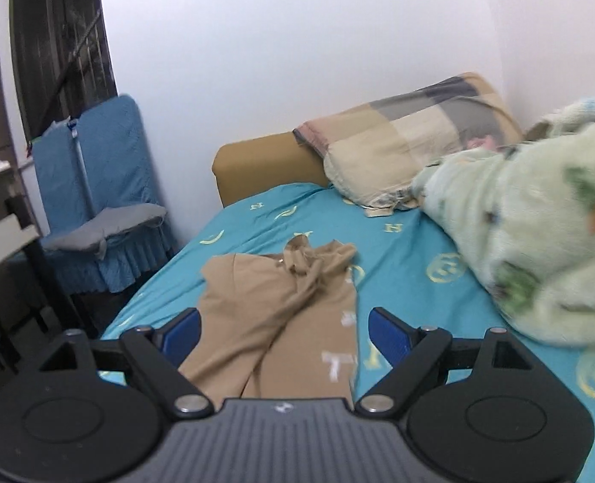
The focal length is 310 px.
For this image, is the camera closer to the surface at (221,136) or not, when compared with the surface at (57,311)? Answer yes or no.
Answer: no
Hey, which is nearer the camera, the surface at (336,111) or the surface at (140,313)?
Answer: the surface at (140,313)
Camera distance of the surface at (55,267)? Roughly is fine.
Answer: 937 mm
